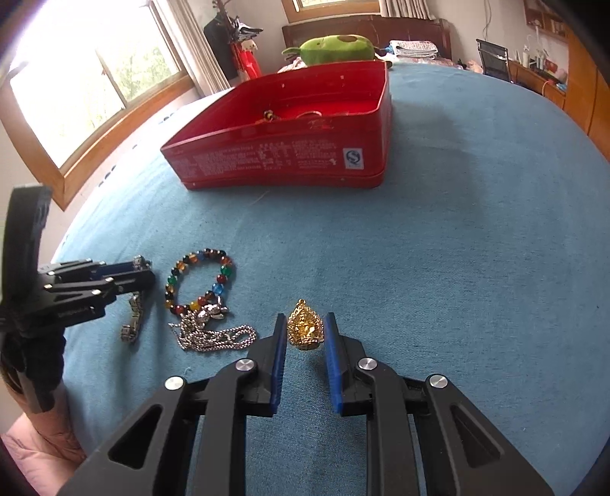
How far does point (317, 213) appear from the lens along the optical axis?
0.606 feet

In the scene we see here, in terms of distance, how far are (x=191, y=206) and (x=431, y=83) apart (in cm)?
47.2

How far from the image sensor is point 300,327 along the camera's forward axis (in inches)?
4.91

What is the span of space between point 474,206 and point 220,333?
0.217 meters

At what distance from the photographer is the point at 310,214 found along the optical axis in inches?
7.31

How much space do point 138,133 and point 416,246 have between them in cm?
180.3

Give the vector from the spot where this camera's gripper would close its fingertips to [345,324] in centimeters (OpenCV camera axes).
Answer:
(2.3, 0.1, 0.5)

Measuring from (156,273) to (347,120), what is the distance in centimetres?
21.6

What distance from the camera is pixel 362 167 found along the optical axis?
0.170 metres

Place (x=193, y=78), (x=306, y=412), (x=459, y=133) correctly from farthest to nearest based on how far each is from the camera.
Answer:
(x=193, y=78)
(x=459, y=133)
(x=306, y=412)

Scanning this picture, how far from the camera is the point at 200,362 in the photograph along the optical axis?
0.466 feet

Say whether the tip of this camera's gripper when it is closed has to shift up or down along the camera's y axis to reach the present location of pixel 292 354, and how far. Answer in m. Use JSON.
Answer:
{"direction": "down", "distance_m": 0.019}

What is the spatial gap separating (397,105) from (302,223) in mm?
253

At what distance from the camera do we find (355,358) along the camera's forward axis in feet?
0.277

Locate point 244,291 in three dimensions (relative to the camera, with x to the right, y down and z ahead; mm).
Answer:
(-43, 22, 164)

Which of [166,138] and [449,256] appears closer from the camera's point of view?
[449,256]

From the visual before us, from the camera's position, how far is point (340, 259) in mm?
157

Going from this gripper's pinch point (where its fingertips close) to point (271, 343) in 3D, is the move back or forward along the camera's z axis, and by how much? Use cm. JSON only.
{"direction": "back", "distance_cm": 3.4}

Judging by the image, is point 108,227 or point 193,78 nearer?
point 108,227

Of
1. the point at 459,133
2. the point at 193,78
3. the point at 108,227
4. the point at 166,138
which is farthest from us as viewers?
the point at 193,78

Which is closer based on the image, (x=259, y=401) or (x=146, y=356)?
(x=259, y=401)

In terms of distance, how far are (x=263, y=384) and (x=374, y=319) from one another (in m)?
0.080

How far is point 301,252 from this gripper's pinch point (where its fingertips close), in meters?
0.058

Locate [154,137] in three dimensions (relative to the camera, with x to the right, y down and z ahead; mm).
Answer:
(-462, -378, 538)

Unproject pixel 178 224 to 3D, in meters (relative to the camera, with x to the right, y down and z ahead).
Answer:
(-0.138, -0.039, 0.229)

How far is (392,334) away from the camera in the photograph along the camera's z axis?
12.3cm

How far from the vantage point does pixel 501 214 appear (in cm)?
14.0
